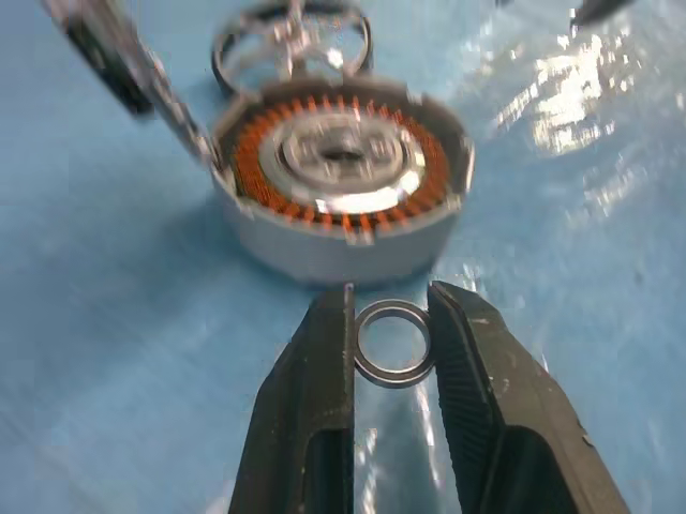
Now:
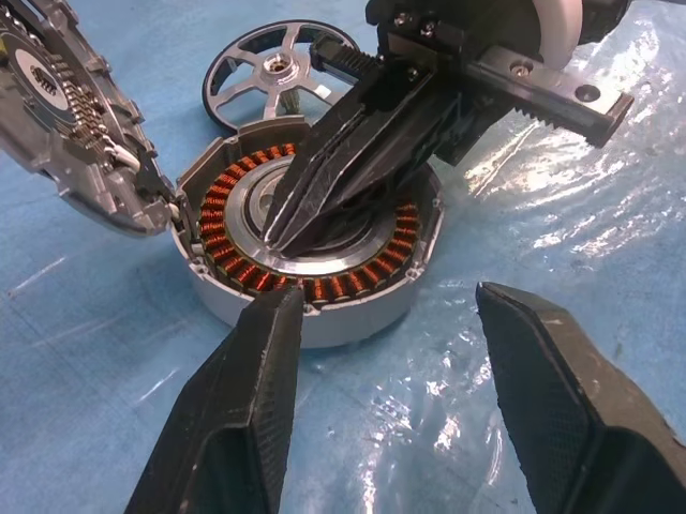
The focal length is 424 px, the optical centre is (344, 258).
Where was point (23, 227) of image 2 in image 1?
[39, 191]
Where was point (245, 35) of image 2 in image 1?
[250, 9]
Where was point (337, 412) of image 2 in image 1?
[388, 343]
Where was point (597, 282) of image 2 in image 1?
[610, 223]
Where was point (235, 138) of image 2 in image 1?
[260, 94]
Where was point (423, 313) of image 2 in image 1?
[456, 253]
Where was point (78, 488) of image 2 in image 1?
[139, 425]
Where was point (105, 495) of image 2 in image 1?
[169, 429]
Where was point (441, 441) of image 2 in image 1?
hidden
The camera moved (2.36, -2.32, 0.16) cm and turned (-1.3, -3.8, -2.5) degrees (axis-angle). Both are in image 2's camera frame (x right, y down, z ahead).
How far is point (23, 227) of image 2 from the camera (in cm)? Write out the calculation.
In image 1: (39, 191)
Lens distortion: too large to triangulate
Depth by eye ≈ 17.2 cm
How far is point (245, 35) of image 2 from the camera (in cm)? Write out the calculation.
In image 1: (250, 9)
Lens distortion: small
Without the rotation = (250, 9) rotated by (1.3, 3.8, 2.5) degrees = (289, -4)
Shift in x = 289 - 245 = 44 px
Pixels from centre = 289 - 344 = -55 px
Depth = (focal length · move right - pixels from centre · move ahead) / shift = (424 · 2.36 - (-55) · 0.16) / 44 = (1000.64 - (-8.8)) / 44 = 1009.44 / 44 = 22.9 cm
